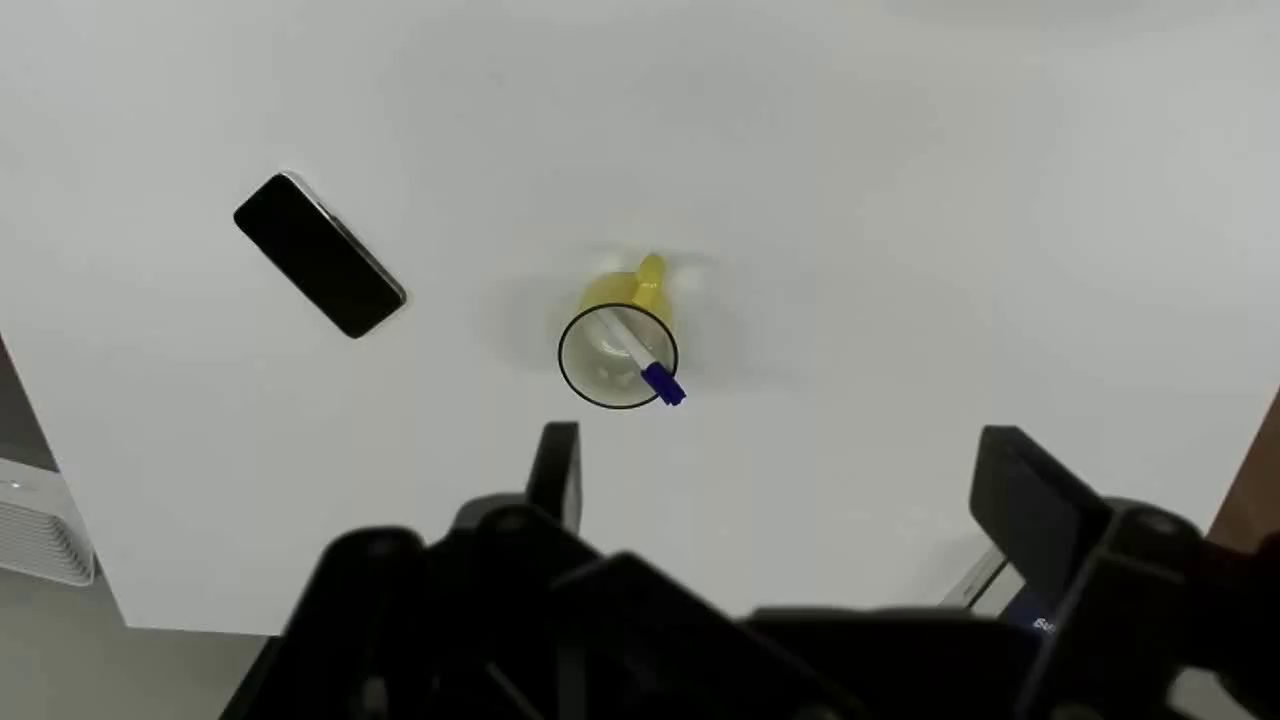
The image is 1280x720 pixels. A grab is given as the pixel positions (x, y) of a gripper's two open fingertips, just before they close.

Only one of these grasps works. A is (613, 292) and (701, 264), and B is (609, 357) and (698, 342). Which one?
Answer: B

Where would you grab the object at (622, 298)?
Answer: [[600, 341], [686, 313]]

